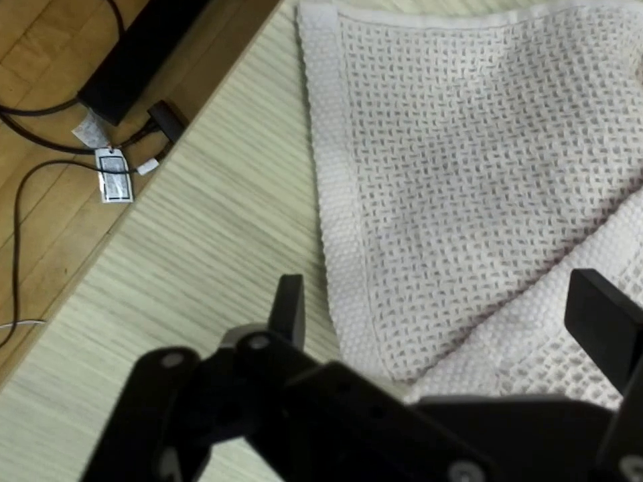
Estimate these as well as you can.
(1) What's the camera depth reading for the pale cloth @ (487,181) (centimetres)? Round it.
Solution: That's 21 cm.
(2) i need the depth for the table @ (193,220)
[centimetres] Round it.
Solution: 20 cm.
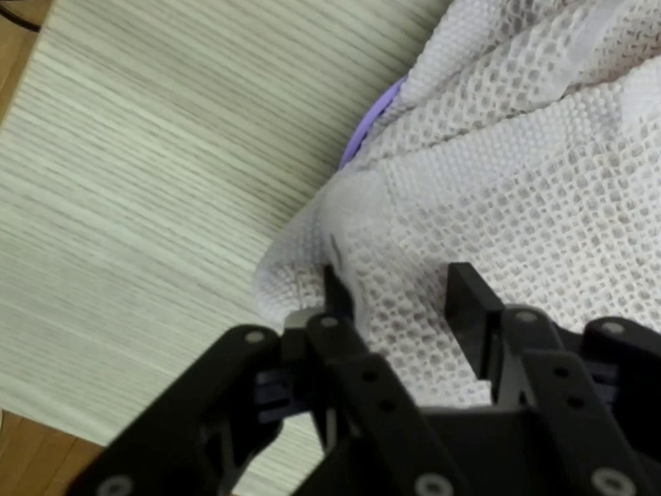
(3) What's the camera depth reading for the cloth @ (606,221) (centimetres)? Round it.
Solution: That's 19 cm.
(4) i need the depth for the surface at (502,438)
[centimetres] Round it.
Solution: 9 cm.
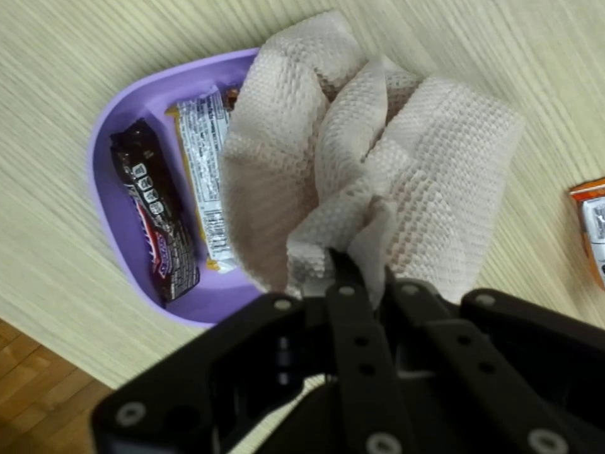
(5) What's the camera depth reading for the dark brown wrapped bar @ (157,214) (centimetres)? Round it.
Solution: That's 28 cm.
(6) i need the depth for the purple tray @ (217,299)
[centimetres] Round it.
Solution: 35 cm.
